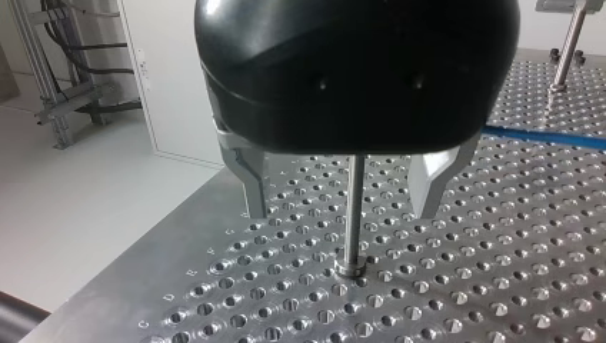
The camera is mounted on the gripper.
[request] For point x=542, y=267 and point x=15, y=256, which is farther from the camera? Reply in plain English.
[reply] It would be point x=15, y=256.
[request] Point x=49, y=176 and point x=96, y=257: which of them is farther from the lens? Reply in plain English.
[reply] It's point x=49, y=176.
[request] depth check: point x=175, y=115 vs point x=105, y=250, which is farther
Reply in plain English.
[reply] Point x=175, y=115, by depth.
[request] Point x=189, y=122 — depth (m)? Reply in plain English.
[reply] That's 1.61 metres.
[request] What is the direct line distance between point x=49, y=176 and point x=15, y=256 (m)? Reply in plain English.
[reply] About 0.46 metres.
